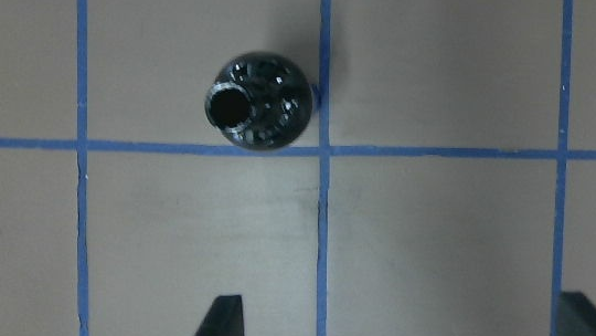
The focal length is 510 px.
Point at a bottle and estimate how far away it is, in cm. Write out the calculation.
Pixel: (261, 94)
Edge pixels: (225, 66), (296, 137)
Apparent size = √((296 - 225)² + (137 - 66)²) = 100 px
True size ≈ 6.9 cm
Distance from the camera = focal length · true size / apparent size = 510 · 6.9 / 100 = 35.2 cm
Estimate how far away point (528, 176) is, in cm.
51.7
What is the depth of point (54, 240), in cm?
51.3
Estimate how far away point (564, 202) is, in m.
0.519
